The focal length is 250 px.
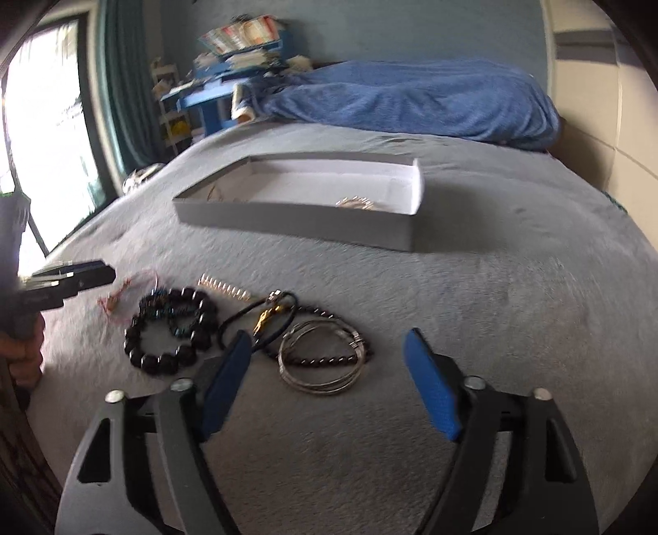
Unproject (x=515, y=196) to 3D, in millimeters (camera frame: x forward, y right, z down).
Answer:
(315, 308, -119)

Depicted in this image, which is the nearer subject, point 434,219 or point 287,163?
point 434,219

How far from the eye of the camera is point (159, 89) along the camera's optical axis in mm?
1353

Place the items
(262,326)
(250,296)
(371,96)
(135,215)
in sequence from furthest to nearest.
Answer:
(371,96), (135,215), (250,296), (262,326)

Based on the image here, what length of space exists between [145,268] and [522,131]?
1084mm

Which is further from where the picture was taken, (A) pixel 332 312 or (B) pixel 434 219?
(B) pixel 434 219

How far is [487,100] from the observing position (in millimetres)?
626

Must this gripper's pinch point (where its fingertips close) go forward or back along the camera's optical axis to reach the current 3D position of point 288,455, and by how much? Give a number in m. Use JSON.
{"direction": "back", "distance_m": 0.031}

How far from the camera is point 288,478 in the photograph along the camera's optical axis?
0.288 ft

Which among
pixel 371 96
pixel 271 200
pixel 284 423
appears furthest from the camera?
pixel 371 96

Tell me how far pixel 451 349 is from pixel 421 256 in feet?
0.317

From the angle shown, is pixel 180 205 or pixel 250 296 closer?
pixel 250 296

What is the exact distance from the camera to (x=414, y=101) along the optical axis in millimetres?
757

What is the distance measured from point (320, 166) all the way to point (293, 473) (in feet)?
1.282

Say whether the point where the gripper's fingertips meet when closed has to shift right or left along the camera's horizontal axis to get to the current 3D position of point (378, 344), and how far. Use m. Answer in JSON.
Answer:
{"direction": "right", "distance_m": 0.031}

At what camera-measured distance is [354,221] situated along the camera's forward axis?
0.711ft

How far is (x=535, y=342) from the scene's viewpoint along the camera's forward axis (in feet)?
0.418

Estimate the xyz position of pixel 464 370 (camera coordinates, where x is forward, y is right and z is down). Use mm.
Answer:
(125, 82, 59)

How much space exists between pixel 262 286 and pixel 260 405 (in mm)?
99

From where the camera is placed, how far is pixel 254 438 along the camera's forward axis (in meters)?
0.105

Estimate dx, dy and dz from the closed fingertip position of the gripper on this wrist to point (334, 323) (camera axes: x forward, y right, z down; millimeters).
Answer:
(34, 4, -1)

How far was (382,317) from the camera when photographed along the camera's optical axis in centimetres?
16.5

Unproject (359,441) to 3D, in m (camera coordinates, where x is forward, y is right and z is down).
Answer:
(0.102, 0.016, 0.083)

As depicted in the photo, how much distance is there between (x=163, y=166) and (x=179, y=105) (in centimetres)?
46.6

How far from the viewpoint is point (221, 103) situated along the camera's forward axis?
65.12 inches

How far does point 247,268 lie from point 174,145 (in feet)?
7.409

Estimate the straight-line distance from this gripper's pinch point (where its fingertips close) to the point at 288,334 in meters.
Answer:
0.038
